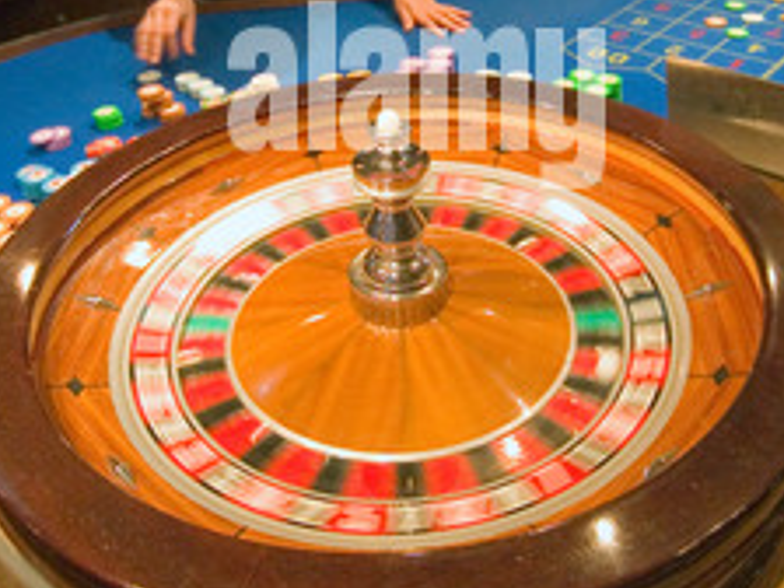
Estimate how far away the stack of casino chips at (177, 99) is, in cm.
173.6
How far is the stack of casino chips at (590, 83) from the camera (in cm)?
170.7
